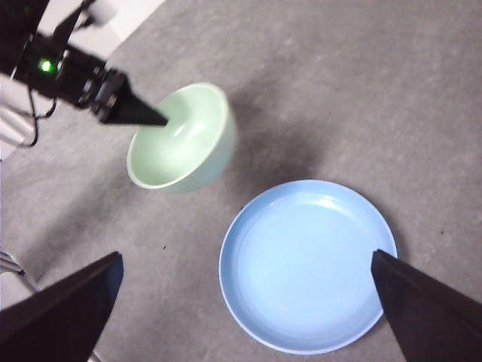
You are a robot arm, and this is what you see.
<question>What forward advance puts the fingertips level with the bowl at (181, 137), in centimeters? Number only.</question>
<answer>31.5</answer>
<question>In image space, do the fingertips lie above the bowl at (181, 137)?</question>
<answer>no</answer>
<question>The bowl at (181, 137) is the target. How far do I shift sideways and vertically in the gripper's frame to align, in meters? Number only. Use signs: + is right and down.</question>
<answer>[-0.083, 0.033]</answer>
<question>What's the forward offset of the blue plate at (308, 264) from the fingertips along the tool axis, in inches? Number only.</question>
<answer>9.1</answer>
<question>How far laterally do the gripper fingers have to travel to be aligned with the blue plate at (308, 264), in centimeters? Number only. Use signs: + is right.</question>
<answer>7.2</answer>
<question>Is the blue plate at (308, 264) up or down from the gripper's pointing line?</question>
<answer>down</answer>
